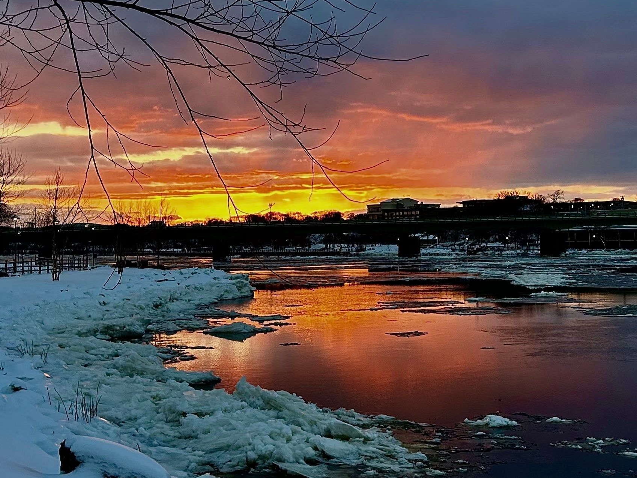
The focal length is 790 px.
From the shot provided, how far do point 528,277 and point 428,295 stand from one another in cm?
1726

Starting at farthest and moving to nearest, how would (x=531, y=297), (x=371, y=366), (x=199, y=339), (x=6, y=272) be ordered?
(x=6, y=272)
(x=531, y=297)
(x=199, y=339)
(x=371, y=366)

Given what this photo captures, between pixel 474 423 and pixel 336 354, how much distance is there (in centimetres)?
1074

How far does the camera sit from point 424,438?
593 inches

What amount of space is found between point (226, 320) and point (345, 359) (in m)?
13.1

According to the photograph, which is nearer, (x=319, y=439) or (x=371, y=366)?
(x=319, y=439)

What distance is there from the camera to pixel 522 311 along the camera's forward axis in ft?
131

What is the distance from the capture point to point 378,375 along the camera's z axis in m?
22.3

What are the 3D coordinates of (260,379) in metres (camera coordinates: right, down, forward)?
(-1.58, 3.85, 22.02)

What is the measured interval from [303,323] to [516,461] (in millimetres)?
23492

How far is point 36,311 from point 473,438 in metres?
24.1

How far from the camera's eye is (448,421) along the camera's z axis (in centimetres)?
1645

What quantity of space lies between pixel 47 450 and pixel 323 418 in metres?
5.81

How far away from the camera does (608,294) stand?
163 feet

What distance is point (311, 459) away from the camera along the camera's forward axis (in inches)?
525

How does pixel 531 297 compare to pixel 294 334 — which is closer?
pixel 294 334

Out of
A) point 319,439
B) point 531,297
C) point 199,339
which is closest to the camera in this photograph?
point 319,439

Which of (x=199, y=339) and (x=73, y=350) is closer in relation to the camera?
(x=73, y=350)

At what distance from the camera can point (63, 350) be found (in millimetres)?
24506

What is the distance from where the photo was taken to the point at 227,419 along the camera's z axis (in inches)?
594

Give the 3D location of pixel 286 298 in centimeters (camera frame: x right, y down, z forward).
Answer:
(-209, 390, 5258)

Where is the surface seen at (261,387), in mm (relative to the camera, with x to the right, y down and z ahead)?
(-1420, 3728, 20210)

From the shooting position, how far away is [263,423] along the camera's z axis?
1480cm
